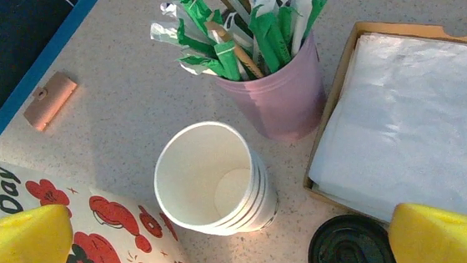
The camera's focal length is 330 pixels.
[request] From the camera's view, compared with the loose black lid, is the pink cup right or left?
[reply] left
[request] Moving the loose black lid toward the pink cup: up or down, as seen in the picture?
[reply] up
